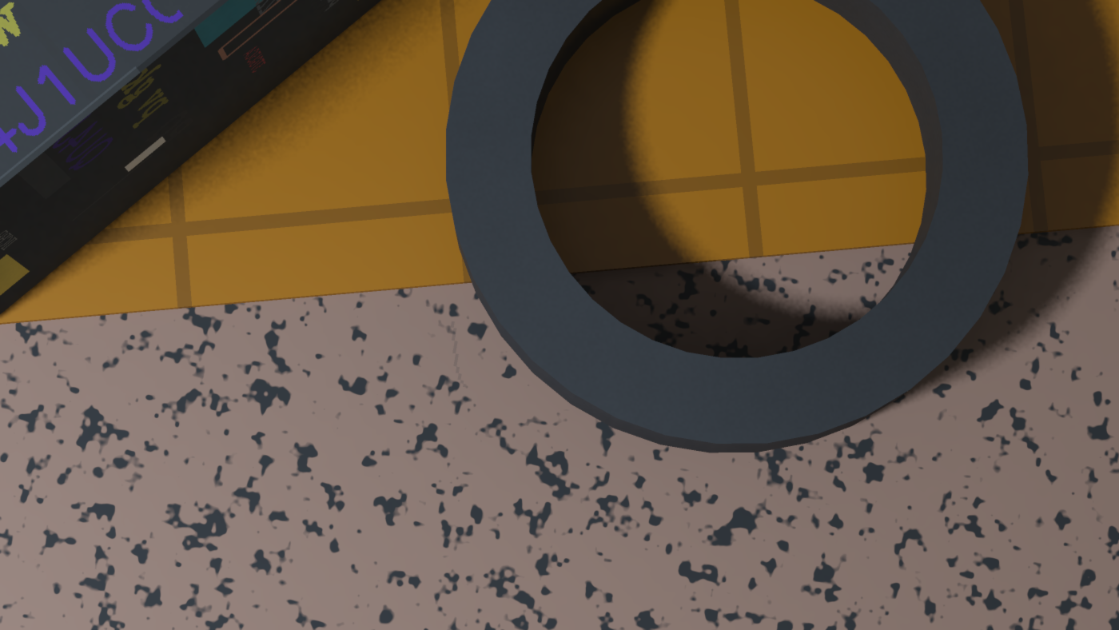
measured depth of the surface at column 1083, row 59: 568 mm
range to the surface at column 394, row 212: 564 mm
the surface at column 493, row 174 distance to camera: 540 mm
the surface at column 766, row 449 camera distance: 555 mm
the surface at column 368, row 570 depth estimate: 558 mm
